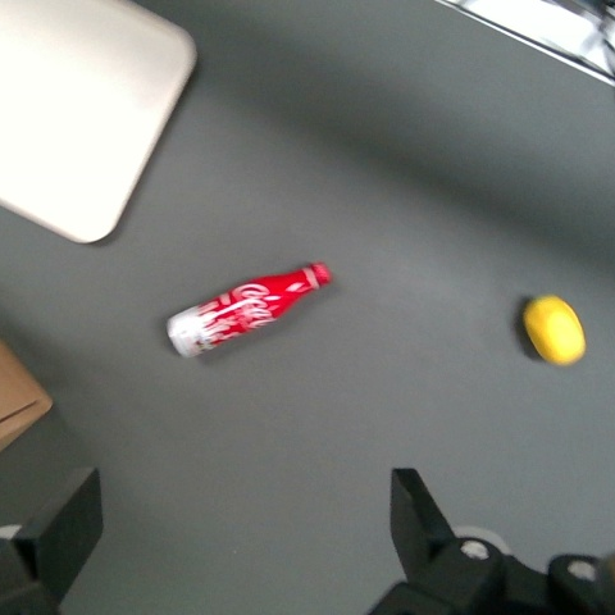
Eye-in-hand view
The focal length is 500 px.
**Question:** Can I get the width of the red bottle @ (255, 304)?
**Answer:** 5.1 centimeters

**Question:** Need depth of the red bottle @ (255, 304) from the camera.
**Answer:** 55.1 centimeters

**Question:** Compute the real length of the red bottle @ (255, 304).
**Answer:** 19.3 centimeters

